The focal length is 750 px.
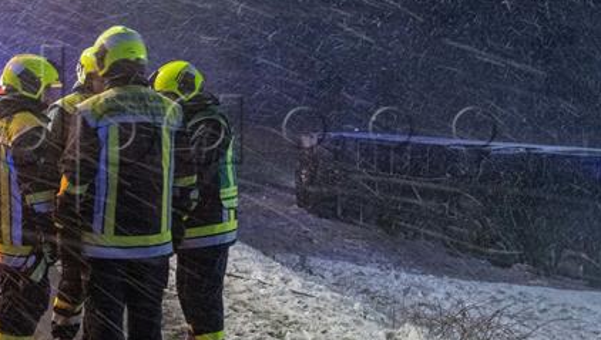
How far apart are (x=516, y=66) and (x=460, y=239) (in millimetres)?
28663

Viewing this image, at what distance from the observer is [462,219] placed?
1162 centimetres

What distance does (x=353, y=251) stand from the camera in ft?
37.5

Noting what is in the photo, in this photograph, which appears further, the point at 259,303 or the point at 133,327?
the point at 259,303

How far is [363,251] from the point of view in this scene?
11.5m

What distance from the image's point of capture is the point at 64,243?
3907 millimetres

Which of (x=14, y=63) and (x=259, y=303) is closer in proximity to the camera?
(x=14, y=63)

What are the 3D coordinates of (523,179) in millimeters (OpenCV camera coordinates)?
(3116, 129, 10794)

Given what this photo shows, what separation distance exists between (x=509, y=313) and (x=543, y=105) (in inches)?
1124

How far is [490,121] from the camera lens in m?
33.7

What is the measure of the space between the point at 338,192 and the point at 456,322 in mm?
7853

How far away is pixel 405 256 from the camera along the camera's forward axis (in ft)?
37.4

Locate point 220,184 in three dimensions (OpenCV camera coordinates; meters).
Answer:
(-0.48, 0.08, 4.43)

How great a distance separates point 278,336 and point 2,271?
82.1 inches

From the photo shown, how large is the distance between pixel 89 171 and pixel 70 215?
0.28 metres

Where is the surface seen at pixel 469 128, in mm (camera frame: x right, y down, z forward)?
(7628, -1907, 34583)

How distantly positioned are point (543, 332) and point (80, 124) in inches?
233

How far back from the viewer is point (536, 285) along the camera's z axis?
1019 cm

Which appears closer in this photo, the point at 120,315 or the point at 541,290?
the point at 120,315

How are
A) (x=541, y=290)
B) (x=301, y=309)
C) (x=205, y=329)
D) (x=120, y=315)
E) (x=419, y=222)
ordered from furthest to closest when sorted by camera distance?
(x=419, y=222) > (x=541, y=290) > (x=301, y=309) > (x=205, y=329) > (x=120, y=315)

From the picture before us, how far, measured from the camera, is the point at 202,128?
431cm

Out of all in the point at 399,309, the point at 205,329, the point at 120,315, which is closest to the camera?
the point at 120,315

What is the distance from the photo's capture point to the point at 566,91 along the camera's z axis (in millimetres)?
35170
